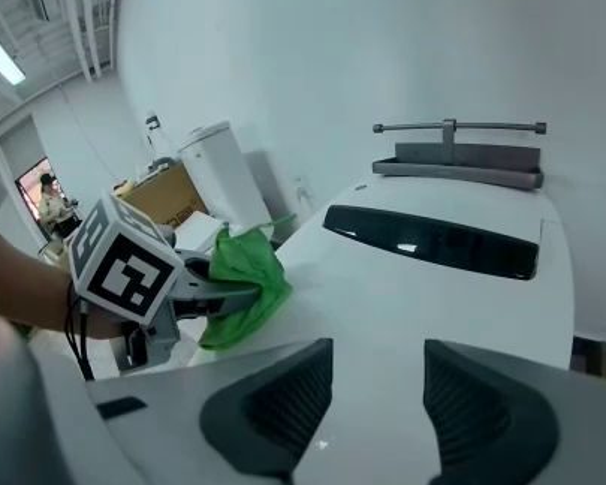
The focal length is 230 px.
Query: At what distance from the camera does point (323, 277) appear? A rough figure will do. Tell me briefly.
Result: It's roughly 295 millimeters from the lens.
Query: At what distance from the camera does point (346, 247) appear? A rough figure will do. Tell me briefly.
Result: It's roughly 310 millimeters from the lens.
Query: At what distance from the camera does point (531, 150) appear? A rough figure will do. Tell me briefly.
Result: It's roughly 222 millimeters from the lens.
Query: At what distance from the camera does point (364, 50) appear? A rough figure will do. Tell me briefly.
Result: It's roughly 353 millimeters from the lens.
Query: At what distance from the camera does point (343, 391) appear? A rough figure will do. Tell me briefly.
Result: It's roughly 187 millimeters from the lens.
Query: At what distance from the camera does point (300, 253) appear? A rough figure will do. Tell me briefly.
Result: It's roughly 354 millimeters from the lens.
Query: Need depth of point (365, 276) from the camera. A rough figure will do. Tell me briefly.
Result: The camera is 261 millimeters from point (365, 276).
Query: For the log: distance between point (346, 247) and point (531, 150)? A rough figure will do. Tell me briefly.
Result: 349 millimeters
